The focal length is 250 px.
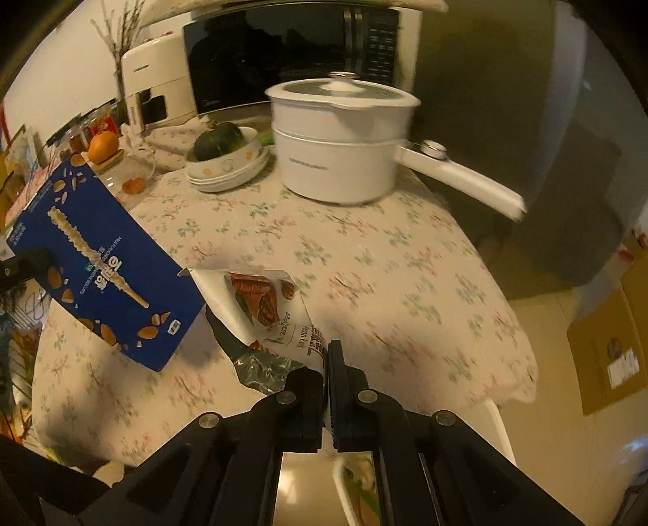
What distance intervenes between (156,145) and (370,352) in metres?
0.69

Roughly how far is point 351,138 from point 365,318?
227mm

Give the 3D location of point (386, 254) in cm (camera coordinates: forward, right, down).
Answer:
(32.8, 8.2, -4.1)

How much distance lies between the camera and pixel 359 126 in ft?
0.88

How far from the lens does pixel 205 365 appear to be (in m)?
0.23

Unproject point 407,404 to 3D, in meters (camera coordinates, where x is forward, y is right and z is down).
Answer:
(0.213, 0.080, 0.116)

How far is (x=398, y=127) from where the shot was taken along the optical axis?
288 millimetres

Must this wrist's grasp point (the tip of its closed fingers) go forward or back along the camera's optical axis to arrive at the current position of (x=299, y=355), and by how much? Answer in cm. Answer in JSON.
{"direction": "back", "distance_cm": 2.7}

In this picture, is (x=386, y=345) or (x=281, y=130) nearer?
(x=386, y=345)

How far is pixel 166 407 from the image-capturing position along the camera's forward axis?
0.20 meters

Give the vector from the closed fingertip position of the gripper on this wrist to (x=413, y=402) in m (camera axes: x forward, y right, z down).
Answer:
(0.085, 0.085, 0.079)

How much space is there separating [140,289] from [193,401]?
0.422 feet

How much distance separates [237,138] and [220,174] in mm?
75

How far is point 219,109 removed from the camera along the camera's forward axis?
412 millimetres

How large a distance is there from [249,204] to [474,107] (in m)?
0.53

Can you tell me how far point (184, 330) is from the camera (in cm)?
19.3

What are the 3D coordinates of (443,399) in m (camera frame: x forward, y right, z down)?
(0.214, 0.120, 0.116)

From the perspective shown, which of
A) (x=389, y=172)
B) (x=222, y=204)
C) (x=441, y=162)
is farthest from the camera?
(x=222, y=204)

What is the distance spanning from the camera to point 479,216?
0.47 m

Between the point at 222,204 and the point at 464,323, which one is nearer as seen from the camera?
the point at 464,323

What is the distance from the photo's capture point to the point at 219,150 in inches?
14.35

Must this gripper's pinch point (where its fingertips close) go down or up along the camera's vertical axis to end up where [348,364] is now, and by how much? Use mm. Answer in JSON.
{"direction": "down", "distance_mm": 43}

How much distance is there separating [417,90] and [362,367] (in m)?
0.85

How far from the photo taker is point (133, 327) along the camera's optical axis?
151 mm

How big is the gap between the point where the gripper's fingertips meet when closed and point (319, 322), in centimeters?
13.9

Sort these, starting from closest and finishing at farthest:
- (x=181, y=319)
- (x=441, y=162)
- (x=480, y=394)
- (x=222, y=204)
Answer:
(x=181, y=319) < (x=480, y=394) < (x=441, y=162) < (x=222, y=204)

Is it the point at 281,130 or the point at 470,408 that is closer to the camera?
the point at 470,408
